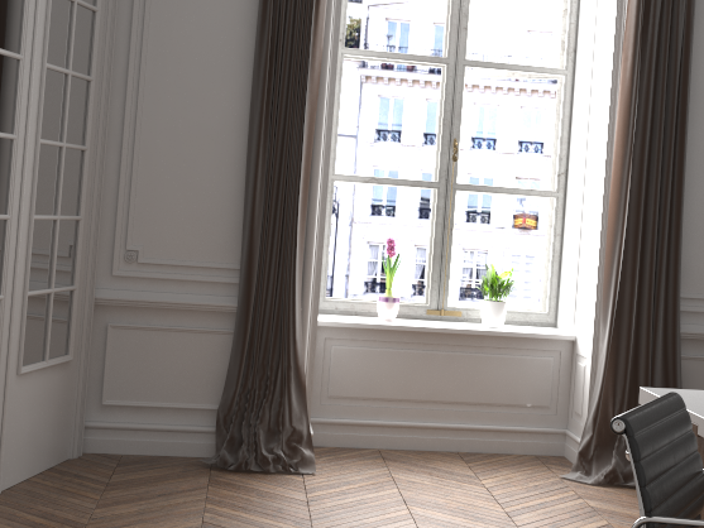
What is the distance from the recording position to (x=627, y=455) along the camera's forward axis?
2360mm

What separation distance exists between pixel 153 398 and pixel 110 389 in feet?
0.71

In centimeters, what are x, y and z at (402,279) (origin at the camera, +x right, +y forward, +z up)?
(43, 945, -13)

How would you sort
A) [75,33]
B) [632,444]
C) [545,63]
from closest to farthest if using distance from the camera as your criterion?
[632,444], [75,33], [545,63]

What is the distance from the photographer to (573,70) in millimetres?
6561

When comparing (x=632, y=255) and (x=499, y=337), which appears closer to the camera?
(x=632, y=255)

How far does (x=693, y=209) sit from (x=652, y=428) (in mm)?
3823

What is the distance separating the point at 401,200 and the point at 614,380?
3.86 meters

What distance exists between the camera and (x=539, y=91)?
369 inches

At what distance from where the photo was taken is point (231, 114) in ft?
18.8

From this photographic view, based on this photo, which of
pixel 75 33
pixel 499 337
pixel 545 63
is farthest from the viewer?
pixel 545 63

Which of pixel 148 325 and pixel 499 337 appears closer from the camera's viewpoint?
pixel 148 325

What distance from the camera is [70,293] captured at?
542cm

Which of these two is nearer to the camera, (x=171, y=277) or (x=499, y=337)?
(x=171, y=277)

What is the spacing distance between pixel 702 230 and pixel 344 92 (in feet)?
13.3

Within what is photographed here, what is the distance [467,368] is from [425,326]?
347 millimetres

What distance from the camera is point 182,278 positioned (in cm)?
575

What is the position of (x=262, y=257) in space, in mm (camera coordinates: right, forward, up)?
(-449, 5693, 38)

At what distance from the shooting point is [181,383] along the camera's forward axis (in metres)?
5.79

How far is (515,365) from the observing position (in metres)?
6.30

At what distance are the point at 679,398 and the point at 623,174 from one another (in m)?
3.30

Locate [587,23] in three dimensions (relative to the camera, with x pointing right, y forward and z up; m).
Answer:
(1.37, 6.36, 1.40)

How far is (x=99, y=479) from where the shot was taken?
5243 mm
